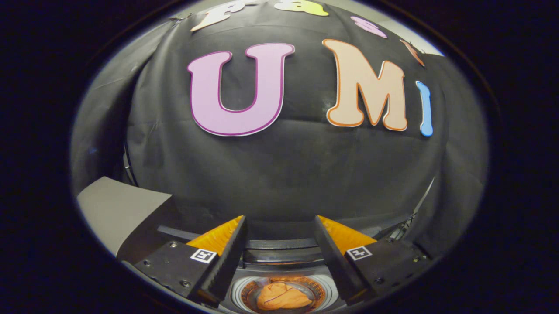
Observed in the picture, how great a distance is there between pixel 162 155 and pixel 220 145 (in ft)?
0.780

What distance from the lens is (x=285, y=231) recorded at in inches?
18.15

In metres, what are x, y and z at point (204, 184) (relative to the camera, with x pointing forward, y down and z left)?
(0.399, 0.079, 0.247)

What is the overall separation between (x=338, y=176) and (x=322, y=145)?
11.7 centimetres

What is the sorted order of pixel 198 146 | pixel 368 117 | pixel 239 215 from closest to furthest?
pixel 368 117 < pixel 198 146 < pixel 239 215

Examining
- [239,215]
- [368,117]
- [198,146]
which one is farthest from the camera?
[239,215]

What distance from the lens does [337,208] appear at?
432 mm

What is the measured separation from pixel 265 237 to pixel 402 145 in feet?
2.076

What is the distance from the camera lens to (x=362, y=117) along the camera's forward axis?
1.020 ft

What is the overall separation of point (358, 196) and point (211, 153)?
48.2cm

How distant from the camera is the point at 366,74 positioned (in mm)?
259

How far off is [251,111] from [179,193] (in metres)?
0.415

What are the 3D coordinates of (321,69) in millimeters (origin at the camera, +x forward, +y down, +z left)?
(274, -265, -94)

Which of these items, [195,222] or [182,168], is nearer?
[182,168]

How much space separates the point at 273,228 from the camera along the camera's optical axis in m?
0.455

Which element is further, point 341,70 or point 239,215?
point 239,215

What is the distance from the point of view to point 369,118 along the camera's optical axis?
1.051 feet

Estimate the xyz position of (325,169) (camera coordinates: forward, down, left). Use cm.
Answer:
(38.0, 2.1, -11.5)

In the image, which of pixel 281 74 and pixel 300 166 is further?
pixel 300 166

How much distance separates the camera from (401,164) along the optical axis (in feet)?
1.273

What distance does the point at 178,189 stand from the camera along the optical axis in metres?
0.402

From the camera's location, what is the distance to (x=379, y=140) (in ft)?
1.156

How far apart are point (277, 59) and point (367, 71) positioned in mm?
241
